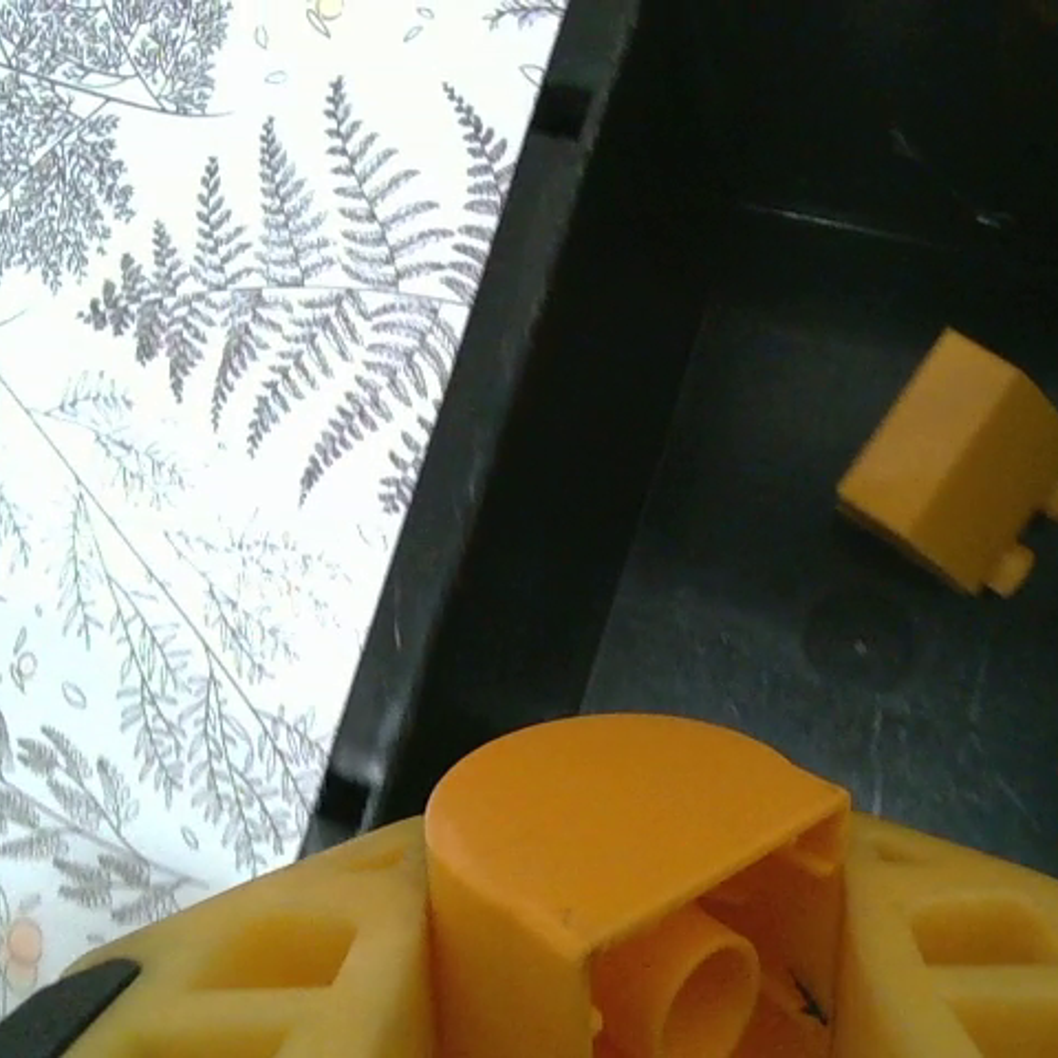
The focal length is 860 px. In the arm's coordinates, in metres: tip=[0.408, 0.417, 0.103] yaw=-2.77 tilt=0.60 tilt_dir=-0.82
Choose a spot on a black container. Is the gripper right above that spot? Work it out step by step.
Black container: at (770, 192)
Going straight down, the gripper lands at: (632, 856)
Offset right in the picture ~ 0.014 m
Offset up in the picture ~ 0.110 m
Picture right, in the arm's axes = (cos(yaw), sin(yaw)) = (cos(-2.77), sin(-2.77)) = (-0.932, -0.363)
Picture up, in the arm's axes = (-sin(yaw), cos(yaw)) = (0.363, -0.932)
Move = offset right * picture right + offset up * picture up = 0.014 * (-0.932, -0.363) + 0.110 * (0.363, -0.932) = (0.027, -0.108) m
Goal = tip + move = (0.408, 0.417) + (0.027, -0.108) = (0.435, 0.309) m
Length of the move = sqrt(0.027**2 + (-0.108)**2) = 0.111 m
Lined up (within 0.02 m)? 0.111 >= 0.02, so no
